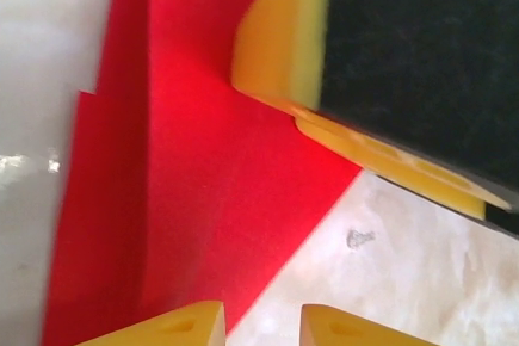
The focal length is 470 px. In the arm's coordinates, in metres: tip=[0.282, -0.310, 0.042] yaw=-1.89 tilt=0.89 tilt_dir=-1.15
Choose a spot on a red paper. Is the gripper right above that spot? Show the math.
Red paper: at (240, 185)
Spot straight below the gripper: (189, 302)
Error right in the image ≈ 0.015 m
Error up in the image ≈ 0.028 m
Image right, in the arm's axes = (cos(yaw), sin(yaw)) = (cos(-1.89), sin(-1.89)) = (-0.314, -0.949)
Image up, in the arm's axes = (-sin(yaw), cos(yaw)) = (0.949, -0.314)
Move = error right · image right + error up · image up = 0.015 · (-0.314, -0.949) + 0.028 · (0.949, -0.314) = (0.022, -0.023) m
New position = tip + move = (0.282, -0.310) + (0.022, -0.023) = (0.304, -0.333) m
Distance to move = √(0.022² + (-0.023)²) = 0.032 m
Lined up (within 0.02 m)? 0.032 ≥ 0.02, so no
